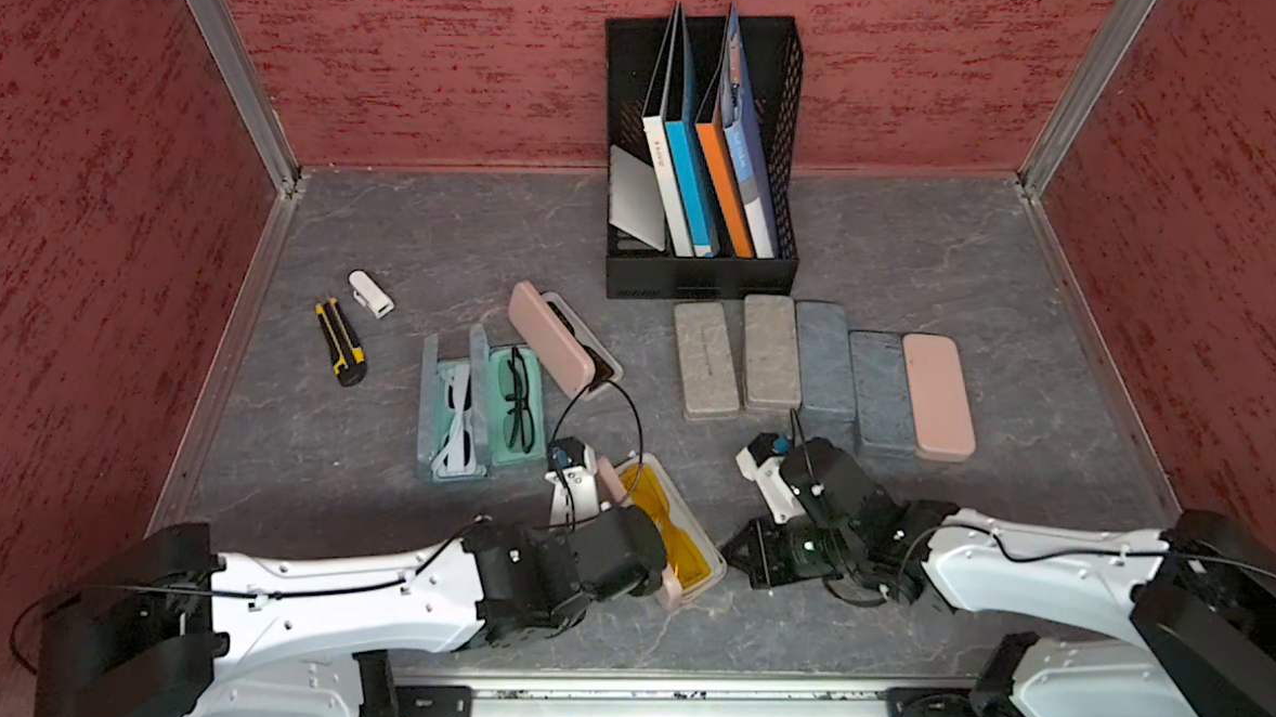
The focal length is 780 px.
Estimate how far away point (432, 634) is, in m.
0.54
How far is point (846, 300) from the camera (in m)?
1.09
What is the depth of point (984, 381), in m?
1.01
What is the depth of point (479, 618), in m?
0.54
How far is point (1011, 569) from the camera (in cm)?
55.6
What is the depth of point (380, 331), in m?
1.05
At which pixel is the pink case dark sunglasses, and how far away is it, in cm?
(584, 369), 92.6 cm
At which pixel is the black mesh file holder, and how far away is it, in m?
(639, 268), 1.029 m
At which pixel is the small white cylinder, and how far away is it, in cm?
(368, 292), 105.3 cm
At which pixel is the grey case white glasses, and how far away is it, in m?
(453, 394), 0.961 m
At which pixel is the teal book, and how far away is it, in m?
(697, 201), 0.949 m
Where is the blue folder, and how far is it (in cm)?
(758, 200), 94.7 cm
